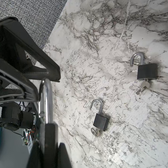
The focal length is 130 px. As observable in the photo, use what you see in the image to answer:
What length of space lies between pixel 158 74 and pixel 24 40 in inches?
10.14

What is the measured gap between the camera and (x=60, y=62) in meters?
0.516

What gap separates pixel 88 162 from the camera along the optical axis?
12.92 inches

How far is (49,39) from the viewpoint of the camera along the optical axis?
2.108 feet

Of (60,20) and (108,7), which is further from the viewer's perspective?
(60,20)

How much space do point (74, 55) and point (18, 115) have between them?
286 mm

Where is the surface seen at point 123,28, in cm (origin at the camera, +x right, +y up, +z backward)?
(9.6, 13.7, -36.8)

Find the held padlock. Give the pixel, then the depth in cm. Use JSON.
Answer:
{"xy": [48, 146], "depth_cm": 8.1}

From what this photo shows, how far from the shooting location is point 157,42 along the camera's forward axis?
0.305 m

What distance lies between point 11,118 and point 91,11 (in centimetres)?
45.0

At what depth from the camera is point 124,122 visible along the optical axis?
302 millimetres

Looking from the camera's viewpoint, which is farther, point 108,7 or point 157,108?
point 108,7

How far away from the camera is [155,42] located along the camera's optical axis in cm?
30.8

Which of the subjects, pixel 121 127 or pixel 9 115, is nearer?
pixel 121 127

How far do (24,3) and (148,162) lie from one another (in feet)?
2.323

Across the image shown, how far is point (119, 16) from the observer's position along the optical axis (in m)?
0.388

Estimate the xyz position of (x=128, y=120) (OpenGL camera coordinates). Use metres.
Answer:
(0.083, -0.068, -0.299)

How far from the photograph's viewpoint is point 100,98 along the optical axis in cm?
35.4
